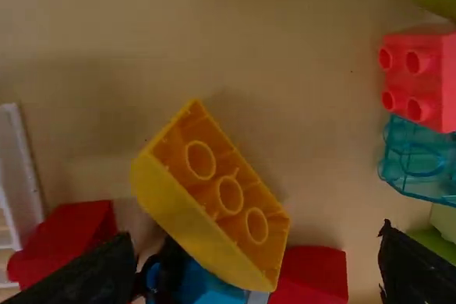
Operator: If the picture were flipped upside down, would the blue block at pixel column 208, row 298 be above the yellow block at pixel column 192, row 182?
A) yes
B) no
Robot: A
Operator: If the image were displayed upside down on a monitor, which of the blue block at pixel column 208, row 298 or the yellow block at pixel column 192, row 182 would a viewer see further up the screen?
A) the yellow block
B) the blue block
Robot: B
